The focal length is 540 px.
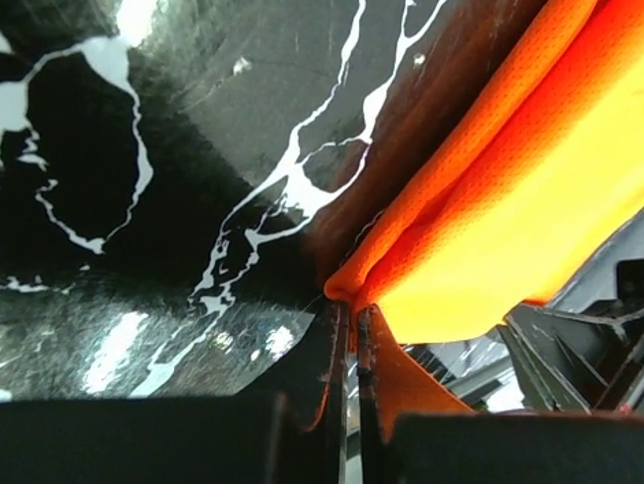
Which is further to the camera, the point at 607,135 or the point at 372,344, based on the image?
the point at 607,135

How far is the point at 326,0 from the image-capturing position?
0.249 feet

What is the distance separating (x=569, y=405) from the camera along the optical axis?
0.306 meters

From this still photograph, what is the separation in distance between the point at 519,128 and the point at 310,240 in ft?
0.179

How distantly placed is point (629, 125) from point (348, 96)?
121 mm

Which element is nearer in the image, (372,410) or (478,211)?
(372,410)

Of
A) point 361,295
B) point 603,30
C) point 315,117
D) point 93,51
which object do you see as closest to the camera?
point 93,51

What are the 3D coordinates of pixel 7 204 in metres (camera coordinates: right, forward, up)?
(-0.038, 0.066, 0.004)

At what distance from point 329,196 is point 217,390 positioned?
6.2 cm

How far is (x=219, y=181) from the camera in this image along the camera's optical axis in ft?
0.287

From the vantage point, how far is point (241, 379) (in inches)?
5.69

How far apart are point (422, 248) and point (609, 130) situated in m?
0.078

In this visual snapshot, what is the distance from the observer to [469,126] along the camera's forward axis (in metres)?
0.121

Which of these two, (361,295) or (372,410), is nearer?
(372,410)

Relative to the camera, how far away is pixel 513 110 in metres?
0.120

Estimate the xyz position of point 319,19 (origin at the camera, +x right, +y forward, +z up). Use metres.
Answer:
(0.000, 0.077, 0.032)

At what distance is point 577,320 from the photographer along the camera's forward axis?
320 millimetres

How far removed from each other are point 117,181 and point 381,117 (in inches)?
2.04

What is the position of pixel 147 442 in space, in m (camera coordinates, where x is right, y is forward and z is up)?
(-0.011, 0.033, -0.012)

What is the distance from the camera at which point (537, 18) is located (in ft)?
0.373

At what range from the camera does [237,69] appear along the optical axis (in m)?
0.074

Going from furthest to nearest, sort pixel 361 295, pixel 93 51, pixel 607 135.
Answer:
pixel 607 135
pixel 361 295
pixel 93 51

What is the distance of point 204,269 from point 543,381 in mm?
276
